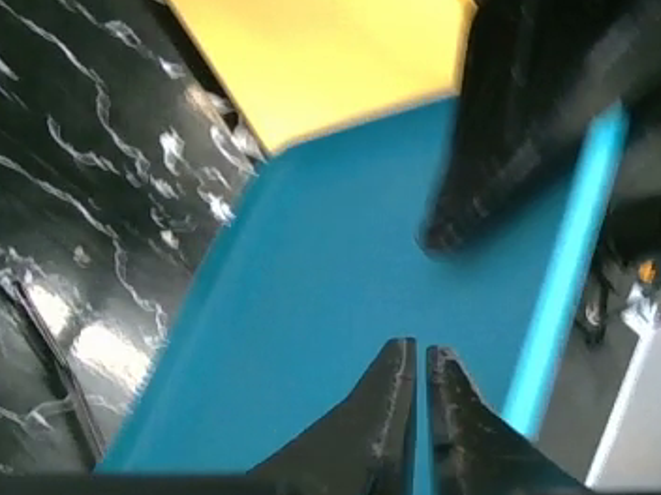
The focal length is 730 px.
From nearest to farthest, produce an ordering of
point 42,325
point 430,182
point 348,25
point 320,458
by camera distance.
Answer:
point 320,458 < point 430,182 < point 42,325 < point 348,25

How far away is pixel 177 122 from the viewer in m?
0.455

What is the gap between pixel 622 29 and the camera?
165 mm

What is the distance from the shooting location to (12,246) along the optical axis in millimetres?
405

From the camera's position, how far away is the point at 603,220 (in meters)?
0.600

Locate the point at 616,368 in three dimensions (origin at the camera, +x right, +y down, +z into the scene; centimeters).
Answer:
(24.9, 10.6, 61.0)

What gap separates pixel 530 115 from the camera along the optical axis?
19.0 centimetres

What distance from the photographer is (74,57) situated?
16.95 inches

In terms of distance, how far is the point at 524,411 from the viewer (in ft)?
0.490

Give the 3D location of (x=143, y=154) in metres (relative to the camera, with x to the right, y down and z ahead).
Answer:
(-0.107, -0.054, 0.443)

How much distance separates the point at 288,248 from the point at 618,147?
4.65 inches

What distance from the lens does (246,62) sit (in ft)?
1.561

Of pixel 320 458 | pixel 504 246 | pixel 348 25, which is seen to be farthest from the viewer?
pixel 348 25

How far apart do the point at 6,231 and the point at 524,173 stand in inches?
12.12

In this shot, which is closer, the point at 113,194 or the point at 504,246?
the point at 504,246

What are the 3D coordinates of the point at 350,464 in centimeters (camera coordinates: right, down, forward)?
(0.2, 2.4, 8.2)

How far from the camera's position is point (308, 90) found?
0.495m

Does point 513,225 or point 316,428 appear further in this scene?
point 513,225

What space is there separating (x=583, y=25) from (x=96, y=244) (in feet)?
1.017

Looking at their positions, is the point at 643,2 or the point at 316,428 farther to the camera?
the point at 643,2

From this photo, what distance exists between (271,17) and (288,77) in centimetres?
4.0

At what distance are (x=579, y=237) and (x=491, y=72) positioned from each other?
0.206 feet

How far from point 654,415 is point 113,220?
48.6 cm
